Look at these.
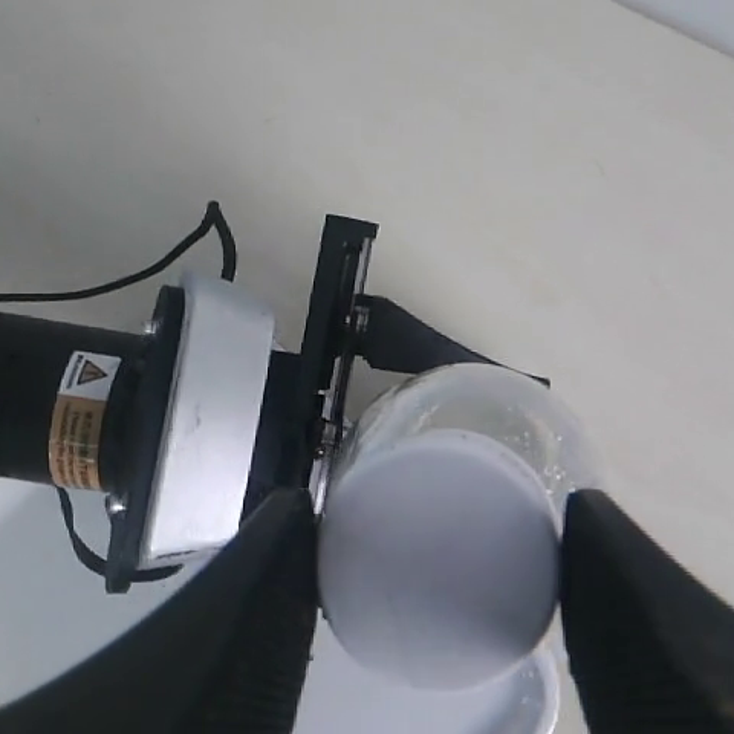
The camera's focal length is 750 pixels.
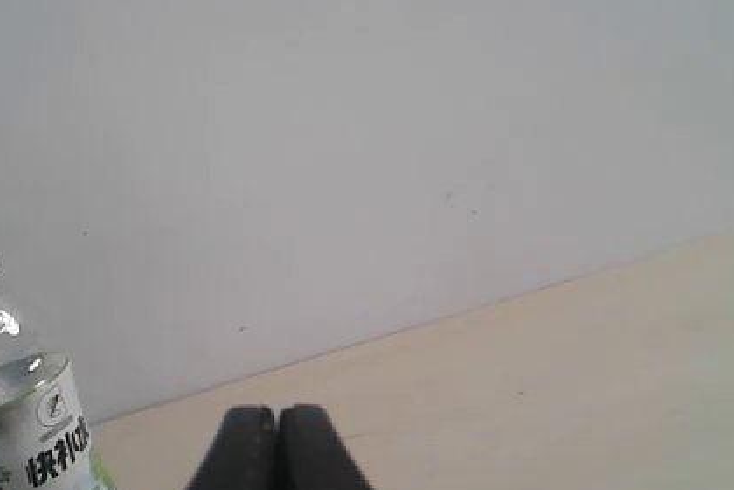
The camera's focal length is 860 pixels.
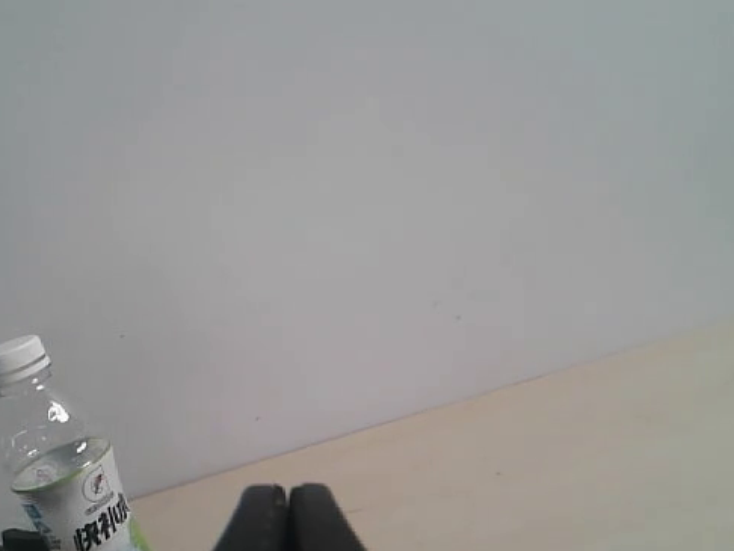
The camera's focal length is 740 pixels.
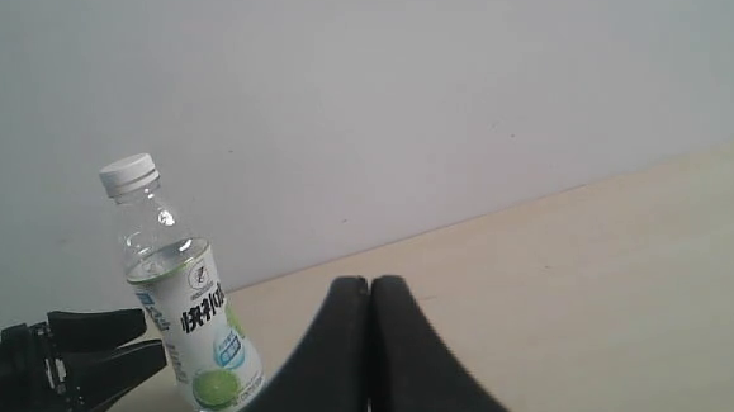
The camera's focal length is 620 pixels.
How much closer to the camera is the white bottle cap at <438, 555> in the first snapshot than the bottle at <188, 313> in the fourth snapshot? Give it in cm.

36.9 cm.

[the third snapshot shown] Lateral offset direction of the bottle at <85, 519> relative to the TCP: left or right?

Left.

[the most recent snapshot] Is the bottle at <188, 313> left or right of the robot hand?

Left.

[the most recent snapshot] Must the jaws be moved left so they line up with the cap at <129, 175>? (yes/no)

Yes.

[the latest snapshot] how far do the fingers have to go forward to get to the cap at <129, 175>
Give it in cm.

31.1 cm.

